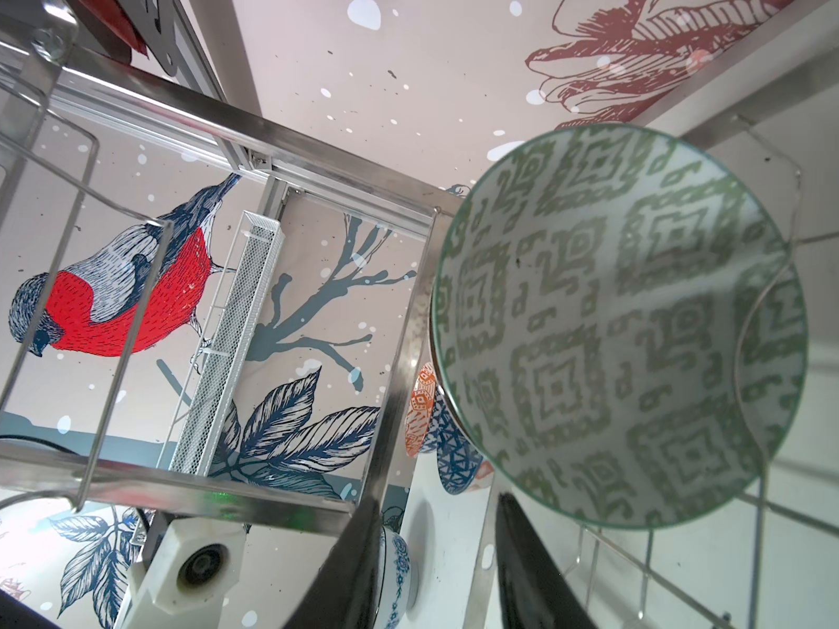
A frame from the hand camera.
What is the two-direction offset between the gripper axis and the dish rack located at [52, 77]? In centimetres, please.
Left 16.1 cm; up 10.3 cm.
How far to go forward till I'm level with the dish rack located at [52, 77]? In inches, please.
Roughly 4.5 in.
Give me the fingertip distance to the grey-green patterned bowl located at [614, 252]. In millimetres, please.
Roughly 121 mm.
